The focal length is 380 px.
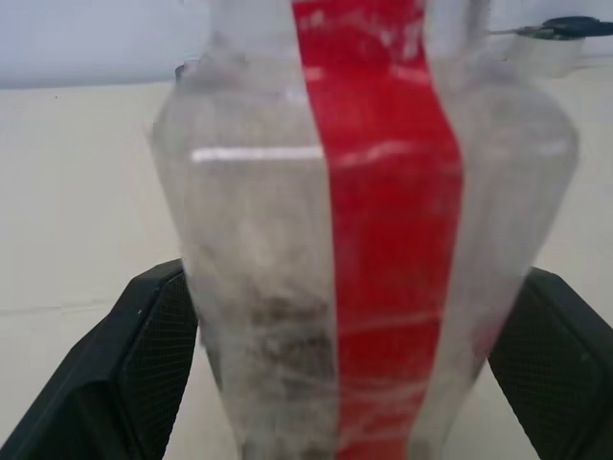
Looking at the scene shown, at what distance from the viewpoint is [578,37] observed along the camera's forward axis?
1.529 ft

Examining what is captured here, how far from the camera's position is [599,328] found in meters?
0.06

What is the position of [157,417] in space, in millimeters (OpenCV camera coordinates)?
(-27, 33, 67)

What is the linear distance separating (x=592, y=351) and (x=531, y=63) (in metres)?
0.54

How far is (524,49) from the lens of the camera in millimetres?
478

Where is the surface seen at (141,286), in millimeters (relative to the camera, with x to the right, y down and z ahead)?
(-32, 10, 73)

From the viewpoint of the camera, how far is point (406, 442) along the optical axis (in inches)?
3.13

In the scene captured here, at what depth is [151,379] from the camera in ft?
0.22

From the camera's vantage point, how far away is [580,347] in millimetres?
62

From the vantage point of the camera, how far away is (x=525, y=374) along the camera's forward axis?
74mm

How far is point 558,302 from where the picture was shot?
7.0cm

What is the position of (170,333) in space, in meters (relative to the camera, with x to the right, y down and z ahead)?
(-0.026, 0.020, 0.073)

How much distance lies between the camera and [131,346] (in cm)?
6.2

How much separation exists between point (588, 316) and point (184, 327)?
7.7 centimetres
